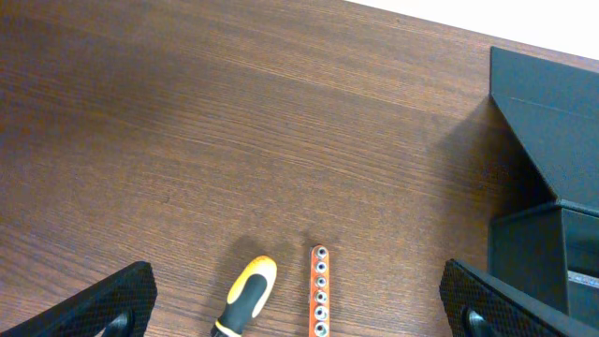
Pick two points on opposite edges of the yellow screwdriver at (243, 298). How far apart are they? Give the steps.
Real span ≈ 3.1 cm
Opposite edges: (229, 291), (262, 307)
Span in the image = √((262 - 229)² + (307 - 291)²) = 37 px
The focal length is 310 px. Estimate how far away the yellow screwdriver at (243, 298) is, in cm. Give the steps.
Distance = focal length × real span / span in the image = 310 × 3.1 / 37 = 26.0 cm
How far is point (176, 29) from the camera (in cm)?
37.3
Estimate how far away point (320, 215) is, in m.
0.30
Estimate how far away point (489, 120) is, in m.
0.37
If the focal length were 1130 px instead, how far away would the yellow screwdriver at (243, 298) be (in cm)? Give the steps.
Distance = focal length × real span / span in the image = 1130 × 3.1 / 37 = 94.7 cm
